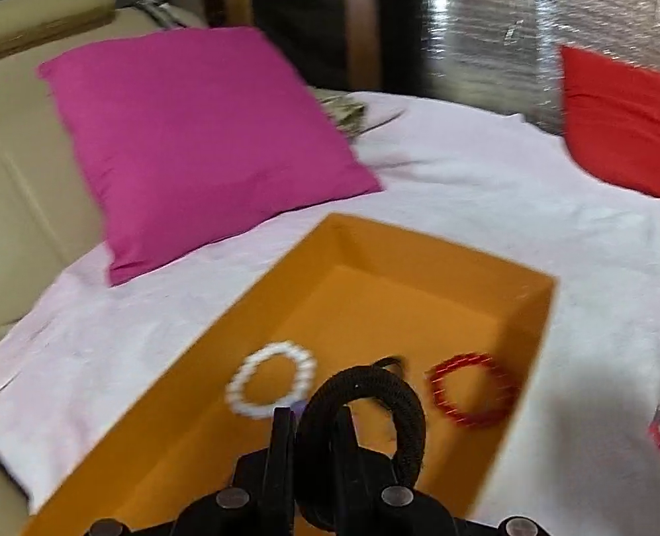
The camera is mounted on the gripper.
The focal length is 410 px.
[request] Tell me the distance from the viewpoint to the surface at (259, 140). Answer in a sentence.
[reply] Its depth is about 495 millimeters.
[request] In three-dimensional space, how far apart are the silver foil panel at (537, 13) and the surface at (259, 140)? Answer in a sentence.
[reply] I'd say 870 millimeters.
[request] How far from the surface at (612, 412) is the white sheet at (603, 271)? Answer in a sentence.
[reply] That's roughly 208 millimeters.
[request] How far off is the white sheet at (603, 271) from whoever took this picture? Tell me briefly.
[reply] Approximately 395 millimeters.
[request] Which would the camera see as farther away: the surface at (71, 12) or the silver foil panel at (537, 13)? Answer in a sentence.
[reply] I'd go with the silver foil panel at (537, 13).
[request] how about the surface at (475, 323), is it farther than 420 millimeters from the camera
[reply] No
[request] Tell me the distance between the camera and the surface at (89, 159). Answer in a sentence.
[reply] I'd say 416 millimeters.
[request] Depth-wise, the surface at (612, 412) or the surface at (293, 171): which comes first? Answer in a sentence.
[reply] The surface at (612, 412) is closer.
